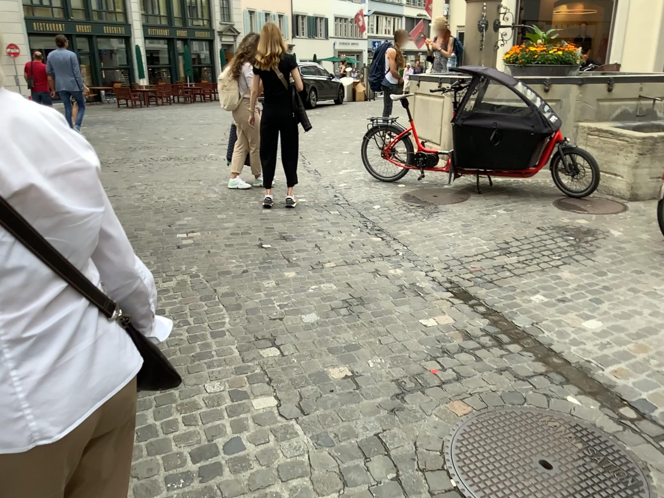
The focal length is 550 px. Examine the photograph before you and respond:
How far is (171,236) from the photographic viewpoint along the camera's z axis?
15.2ft

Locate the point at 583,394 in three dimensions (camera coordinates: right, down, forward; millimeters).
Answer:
(1146, 646, 2457)

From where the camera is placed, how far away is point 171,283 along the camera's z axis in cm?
367

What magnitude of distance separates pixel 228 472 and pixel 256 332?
3.58 feet

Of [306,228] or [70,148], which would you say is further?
[306,228]

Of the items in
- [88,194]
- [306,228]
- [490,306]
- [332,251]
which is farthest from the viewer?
[306,228]

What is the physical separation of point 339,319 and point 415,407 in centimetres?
91

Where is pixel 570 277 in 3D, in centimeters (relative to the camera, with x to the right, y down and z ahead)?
(162, 19, 366)

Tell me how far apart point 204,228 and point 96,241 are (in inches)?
156

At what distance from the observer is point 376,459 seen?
81.0 inches

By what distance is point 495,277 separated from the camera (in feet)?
12.2

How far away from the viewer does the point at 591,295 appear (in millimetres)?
3400

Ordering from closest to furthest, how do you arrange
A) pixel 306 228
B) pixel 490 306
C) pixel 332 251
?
pixel 490 306 < pixel 332 251 < pixel 306 228

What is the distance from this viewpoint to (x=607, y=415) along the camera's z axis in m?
2.32

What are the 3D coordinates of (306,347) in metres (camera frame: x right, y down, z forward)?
(-0.11, 0.51, 2.86)

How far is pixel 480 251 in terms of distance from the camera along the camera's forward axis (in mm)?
4184

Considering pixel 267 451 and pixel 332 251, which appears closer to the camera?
pixel 267 451

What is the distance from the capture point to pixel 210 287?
3598mm

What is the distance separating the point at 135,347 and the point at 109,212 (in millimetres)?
286

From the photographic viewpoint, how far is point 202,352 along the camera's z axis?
2.81 m

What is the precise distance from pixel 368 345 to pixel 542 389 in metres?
0.86

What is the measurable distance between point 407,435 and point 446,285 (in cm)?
160

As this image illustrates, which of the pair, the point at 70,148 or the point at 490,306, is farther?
the point at 490,306
